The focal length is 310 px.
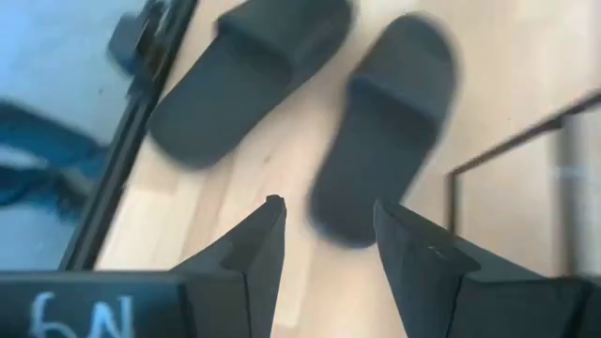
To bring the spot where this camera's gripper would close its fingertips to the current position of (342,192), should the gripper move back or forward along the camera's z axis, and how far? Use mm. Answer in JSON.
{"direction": "forward", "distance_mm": 171}

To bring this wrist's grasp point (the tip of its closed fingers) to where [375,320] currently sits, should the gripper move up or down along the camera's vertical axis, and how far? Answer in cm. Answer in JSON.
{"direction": "down", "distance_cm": 11.8}

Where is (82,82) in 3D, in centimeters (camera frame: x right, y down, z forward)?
(-84.8, -34.0, 118.4)

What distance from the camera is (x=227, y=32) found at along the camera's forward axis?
301 millimetres

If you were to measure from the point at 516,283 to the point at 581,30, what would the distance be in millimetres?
504

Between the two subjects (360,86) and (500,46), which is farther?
(500,46)

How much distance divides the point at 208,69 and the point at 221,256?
270 mm

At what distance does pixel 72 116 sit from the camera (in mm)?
1142

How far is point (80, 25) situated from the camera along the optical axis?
49.42 inches

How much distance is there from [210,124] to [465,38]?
0.32 m

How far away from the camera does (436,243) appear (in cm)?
7.3

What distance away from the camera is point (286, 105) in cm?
32.9

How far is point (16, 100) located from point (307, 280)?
1.42 metres

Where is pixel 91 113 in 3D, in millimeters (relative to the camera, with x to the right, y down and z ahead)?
(-789, -212, 1152)

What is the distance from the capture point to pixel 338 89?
0.34 meters

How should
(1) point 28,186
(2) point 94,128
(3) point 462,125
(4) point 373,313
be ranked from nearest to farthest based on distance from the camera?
(4) point 373,313
(3) point 462,125
(1) point 28,186
(2) point 94,128

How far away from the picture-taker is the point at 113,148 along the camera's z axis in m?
0.30

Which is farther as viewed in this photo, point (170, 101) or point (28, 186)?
point (28, 186)

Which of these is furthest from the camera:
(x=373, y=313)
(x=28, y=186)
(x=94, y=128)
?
(x=94, y=128)

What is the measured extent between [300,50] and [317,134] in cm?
8.5

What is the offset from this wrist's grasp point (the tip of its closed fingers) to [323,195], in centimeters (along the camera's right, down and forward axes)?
(1.2, 0.6, 16.9)

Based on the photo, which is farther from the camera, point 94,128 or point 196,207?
point 94,128

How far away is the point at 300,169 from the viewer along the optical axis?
0.31 meters

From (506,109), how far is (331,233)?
10.05 inches

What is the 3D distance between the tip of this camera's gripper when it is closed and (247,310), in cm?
4.9

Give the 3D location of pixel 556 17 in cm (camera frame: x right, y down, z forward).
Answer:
(33.1, -19.4, 38.8)

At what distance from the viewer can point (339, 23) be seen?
325 millimetres
